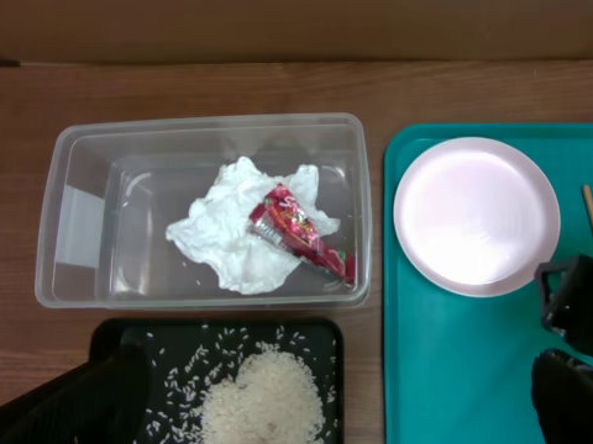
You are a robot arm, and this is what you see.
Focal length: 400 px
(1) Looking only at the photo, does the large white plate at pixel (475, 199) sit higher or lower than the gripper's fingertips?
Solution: Higher
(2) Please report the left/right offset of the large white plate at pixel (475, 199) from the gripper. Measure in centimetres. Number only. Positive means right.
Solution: +15.6
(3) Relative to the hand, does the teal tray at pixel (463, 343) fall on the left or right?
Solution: right
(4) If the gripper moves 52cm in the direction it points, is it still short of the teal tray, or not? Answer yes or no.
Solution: No
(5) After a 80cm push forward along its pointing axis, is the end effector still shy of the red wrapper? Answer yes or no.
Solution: No
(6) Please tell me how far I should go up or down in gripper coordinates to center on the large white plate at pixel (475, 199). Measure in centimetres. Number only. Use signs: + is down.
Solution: +11.3
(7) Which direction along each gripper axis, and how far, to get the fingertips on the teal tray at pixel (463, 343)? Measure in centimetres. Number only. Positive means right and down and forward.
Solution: [+13.3, +24.3, +26.9]
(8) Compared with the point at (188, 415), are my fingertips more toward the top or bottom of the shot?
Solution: Top
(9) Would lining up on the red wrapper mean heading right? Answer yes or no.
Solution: No
